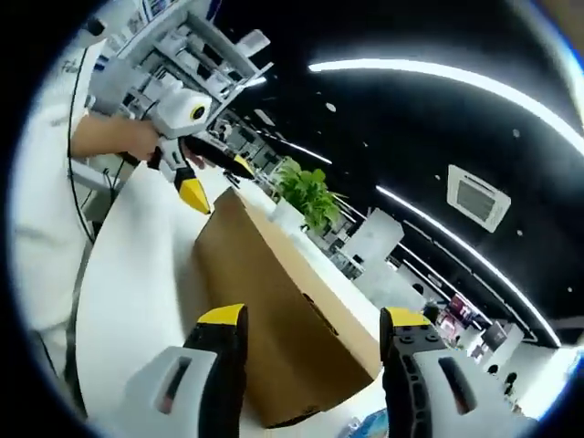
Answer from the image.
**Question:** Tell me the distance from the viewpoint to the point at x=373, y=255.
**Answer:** 221.8 in

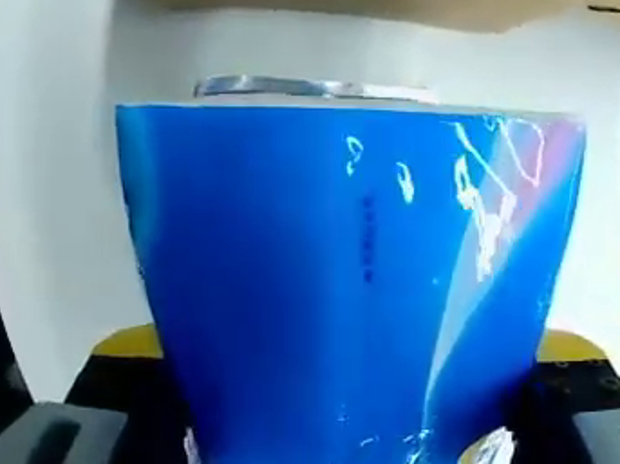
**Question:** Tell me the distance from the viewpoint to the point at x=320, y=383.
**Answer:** 2.7 in

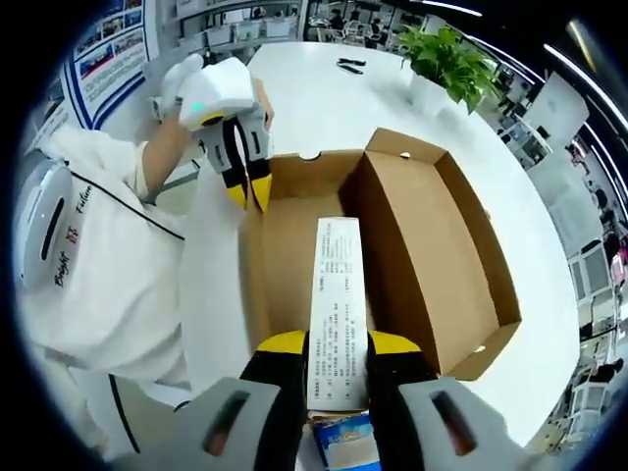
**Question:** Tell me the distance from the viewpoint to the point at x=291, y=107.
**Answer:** 18.1 in

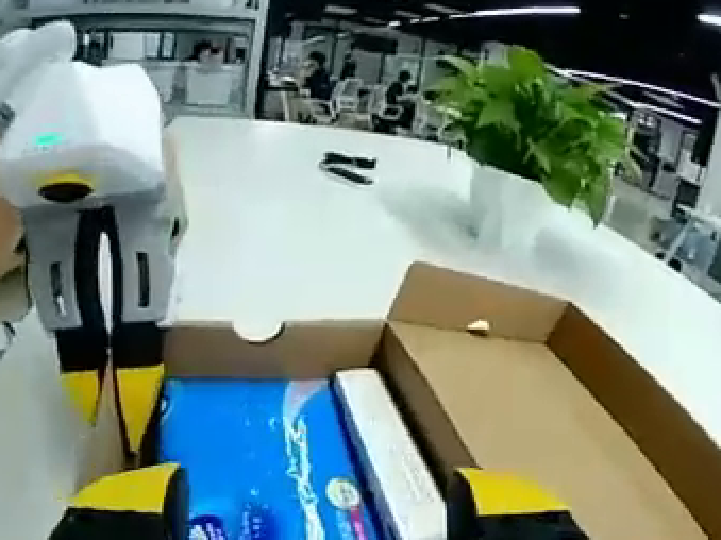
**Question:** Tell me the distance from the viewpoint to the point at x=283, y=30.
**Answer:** 193.5 in

